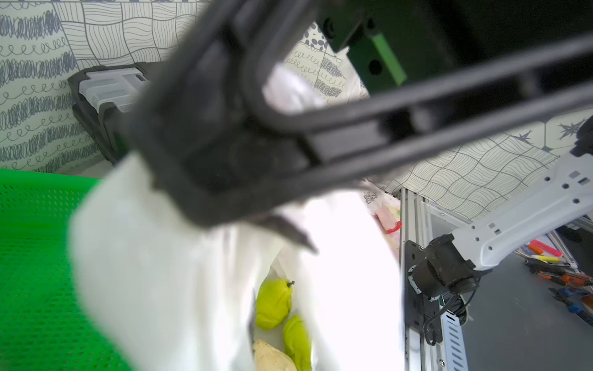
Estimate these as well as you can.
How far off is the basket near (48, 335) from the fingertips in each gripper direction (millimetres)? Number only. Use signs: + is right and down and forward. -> -316, 202, 93
